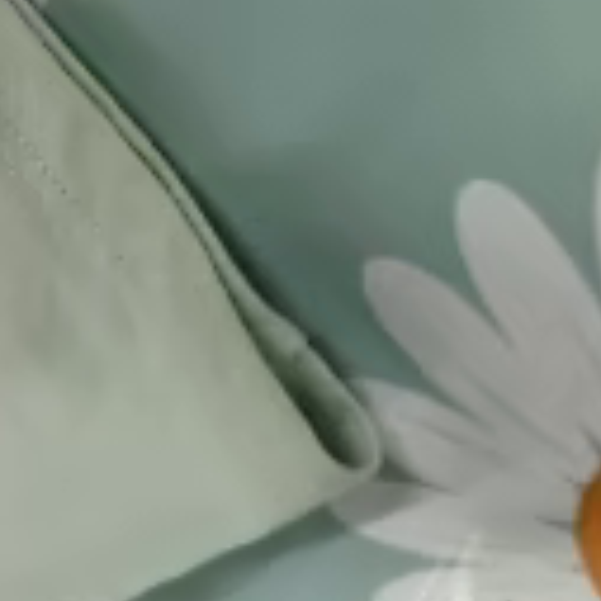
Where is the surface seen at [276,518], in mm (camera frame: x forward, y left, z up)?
(205, 5, -42)

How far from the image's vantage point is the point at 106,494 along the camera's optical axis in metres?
0.23

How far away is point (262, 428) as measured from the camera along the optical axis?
197 millimetres

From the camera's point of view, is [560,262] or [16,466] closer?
[560,262]

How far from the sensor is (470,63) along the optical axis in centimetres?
15.3

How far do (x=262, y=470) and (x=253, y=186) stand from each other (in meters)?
0.06

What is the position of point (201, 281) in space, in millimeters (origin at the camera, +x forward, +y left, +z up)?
(189, 17, 3)

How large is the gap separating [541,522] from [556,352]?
0.03 m

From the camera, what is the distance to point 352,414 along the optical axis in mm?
187

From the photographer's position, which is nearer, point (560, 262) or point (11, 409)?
point (560, 262)

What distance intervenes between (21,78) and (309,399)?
7.4 centimetres

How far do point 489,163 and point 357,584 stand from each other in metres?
0.09

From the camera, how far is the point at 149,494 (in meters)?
0.22

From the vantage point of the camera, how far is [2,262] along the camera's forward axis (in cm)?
21.0

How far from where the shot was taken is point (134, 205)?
189 mm

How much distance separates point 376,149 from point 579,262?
0.03 metres

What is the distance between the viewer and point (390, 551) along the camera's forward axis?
0.656 ft

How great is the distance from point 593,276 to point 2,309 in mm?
117

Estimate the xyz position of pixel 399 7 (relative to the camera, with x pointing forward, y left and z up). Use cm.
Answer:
(15.4, -1.3, 4.0)

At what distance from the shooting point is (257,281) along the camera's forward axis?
187 mm
